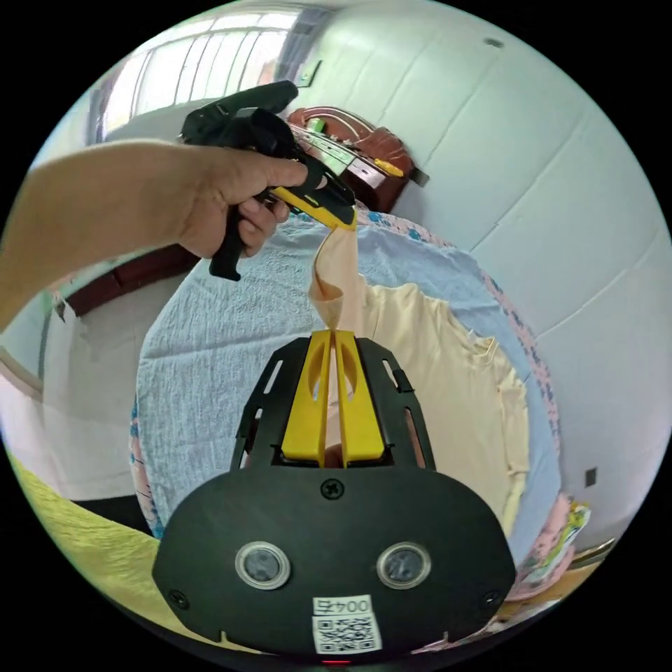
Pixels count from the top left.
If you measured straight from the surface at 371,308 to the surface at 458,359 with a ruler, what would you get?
24.9 cm
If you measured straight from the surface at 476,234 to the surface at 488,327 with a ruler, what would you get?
65.7 cm
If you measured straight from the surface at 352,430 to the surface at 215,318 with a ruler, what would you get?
28.3 cm
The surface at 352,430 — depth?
Estimated at 6.6 cm.
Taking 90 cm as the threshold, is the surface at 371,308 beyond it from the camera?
Nope
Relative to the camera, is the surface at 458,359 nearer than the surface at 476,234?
Yep
